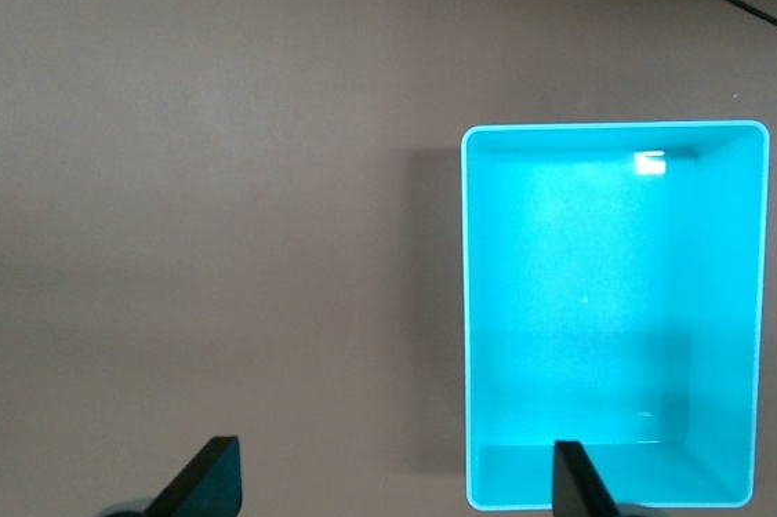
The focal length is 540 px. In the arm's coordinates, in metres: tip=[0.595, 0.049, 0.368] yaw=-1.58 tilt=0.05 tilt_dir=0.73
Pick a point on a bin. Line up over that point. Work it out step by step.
Bin: pixel (613, 313)
Where the gripper would land: (434, 288)
Offset right in the picture ≈ 0.177 m
Offset up in the picture ≈ -0.026 m
Picture right, in the arm's axes = (cos(yaw), sin(yaw)) = (cos(-1.58), sin(-1.58)) = (-0.009, -1.000)
Picture up, in the arm's axes = (-sin(yaw), cos(yaw)) = (1.000, -0.009)
Move = offset right × picture right + offset up × picture up = 0.177 × (-0.009, -1.000) + (-0.026) × (1.000, -0.009) = (-0.028, -0.177) m
New position = tip + move = (0.595, 0.049) + (-0.028, -0.177) = (0.567, -0.128) m
Length of the move = √((-0.028)² + (-0.177)²) = 0.179 m
Lined up before moving (within 0.02 m)? 0.179 ≥ 0.02, so no
